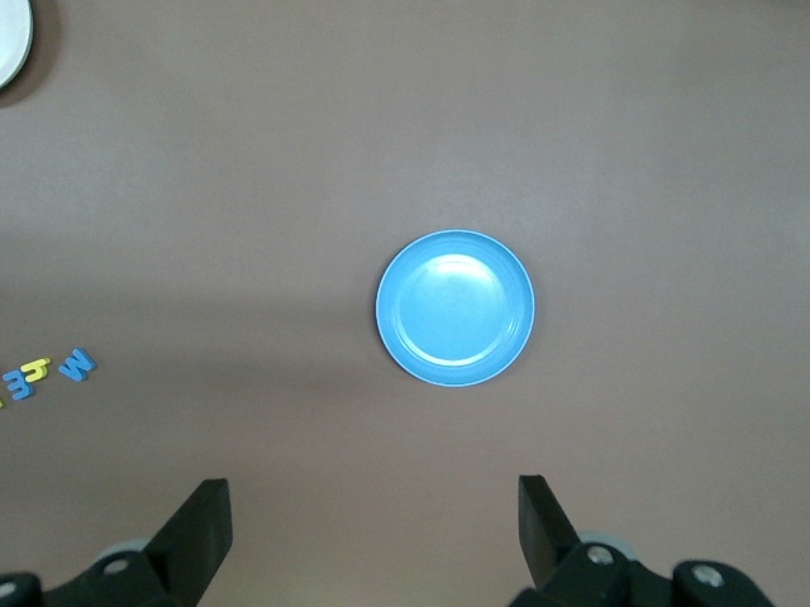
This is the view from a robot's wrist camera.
Prompt: Point to a blue plate. If something is missing from the image, reply "NOT_FOUND".
Response: [456, 306]

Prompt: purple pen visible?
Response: no

